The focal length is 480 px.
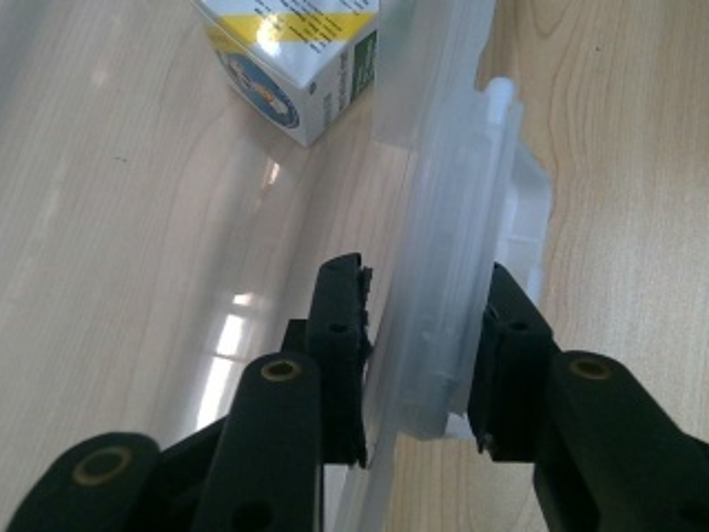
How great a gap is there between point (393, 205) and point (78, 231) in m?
0.121

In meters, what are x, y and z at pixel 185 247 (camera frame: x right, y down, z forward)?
(-0.064, -0.007, 0.183)

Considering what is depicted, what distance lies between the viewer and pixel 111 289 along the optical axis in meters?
0.180

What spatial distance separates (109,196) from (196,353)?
0.231ft

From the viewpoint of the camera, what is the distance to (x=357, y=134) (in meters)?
0.191

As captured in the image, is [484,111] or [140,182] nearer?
[484,111]

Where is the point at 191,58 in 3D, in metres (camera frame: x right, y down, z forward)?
(-0.067, -0.085, 0.197)

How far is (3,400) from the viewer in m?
0.173

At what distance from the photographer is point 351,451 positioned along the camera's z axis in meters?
0.075

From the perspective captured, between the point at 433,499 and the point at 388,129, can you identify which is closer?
the point at 433,499

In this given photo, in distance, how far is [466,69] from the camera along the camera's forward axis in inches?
3.07

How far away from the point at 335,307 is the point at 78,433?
0.142 m

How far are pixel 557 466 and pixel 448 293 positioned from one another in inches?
1.13

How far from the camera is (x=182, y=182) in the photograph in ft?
0.615

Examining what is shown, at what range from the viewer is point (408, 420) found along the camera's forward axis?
0.075 m

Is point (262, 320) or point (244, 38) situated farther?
point (262, 320)

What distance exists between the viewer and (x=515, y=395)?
0.245ft

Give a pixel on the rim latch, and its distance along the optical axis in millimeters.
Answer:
(437, 333), 74 millimeters
